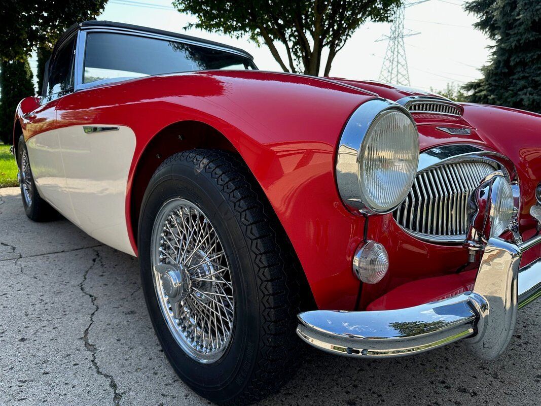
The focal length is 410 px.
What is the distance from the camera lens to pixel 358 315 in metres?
1.03

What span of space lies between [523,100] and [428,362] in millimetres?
11779

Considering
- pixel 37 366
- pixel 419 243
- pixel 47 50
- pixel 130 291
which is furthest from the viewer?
pixel 47 50

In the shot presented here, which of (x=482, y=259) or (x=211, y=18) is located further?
(x=211, y=18)

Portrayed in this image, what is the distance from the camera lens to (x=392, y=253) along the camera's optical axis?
1.23m

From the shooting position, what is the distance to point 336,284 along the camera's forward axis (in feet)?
3.71

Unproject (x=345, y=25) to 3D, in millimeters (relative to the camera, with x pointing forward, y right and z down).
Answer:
(8711, 1577, -3725)

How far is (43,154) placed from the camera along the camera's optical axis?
271 centimetres

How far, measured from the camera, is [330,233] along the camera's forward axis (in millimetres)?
1103

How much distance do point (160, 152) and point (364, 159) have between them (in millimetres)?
927

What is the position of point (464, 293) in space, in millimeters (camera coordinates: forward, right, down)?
(1082, 506, 235)

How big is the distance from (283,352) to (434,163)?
2.52 ft

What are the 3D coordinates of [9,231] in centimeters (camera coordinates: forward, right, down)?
(355, -224, 24)

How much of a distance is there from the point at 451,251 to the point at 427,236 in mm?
119

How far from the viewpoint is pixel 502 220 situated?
1.27 metres

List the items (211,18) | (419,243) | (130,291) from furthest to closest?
(211,18)
(130,291)
(419,243)

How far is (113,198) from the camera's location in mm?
1840

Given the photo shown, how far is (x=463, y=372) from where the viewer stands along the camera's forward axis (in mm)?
1636

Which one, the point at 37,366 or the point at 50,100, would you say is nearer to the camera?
the point at 37,366

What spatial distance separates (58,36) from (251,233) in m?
9.75

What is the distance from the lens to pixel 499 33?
39.7 ft

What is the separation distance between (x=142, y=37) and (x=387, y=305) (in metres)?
2.20

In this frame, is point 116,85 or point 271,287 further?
point 116,85
